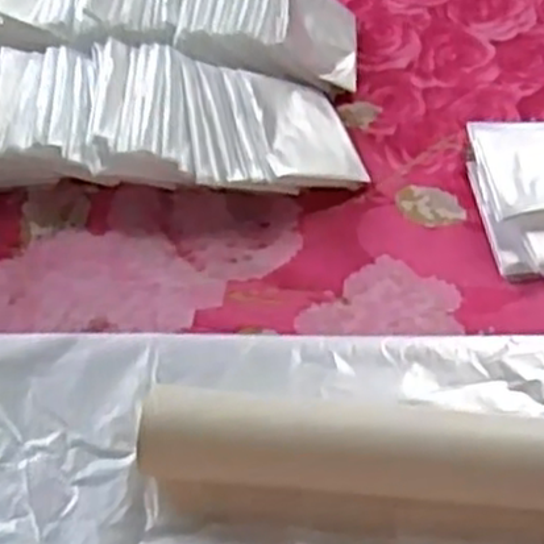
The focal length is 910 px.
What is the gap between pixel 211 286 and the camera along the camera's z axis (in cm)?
49.8

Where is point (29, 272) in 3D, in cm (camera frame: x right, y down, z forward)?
(-12.8, -0.2, 51.2)

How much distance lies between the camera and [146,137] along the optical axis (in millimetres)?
515

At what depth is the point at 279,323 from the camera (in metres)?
0.482

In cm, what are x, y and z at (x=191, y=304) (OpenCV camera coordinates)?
(-4.1, 1.6, 49.2)

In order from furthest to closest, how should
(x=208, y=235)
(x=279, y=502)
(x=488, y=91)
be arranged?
(x=488, y=91), (x=208, y=235), (x=279, y=502)

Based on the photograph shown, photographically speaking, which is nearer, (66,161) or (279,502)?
(279,502)

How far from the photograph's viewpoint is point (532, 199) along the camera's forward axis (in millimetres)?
497

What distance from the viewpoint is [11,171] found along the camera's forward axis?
0.530m

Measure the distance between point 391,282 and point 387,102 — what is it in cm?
14.0

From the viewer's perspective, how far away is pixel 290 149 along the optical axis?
520mm

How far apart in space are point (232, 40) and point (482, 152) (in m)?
0.167

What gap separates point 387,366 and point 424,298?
0.165ft

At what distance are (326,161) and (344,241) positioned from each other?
0.163 feet

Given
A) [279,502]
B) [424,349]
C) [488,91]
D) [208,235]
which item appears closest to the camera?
[279,502]

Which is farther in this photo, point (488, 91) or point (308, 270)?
point (488, 91)

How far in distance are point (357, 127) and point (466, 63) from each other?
96mm

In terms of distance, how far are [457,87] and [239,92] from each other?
150 millimetres

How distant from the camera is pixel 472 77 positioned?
1.918 ft

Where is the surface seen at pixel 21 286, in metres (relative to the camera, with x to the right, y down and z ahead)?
(-0.131, 0.006, 0.506)

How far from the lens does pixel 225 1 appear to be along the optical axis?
56.6cm

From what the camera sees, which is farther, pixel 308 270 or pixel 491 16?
pixel 491 16

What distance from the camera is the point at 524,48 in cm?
60.0
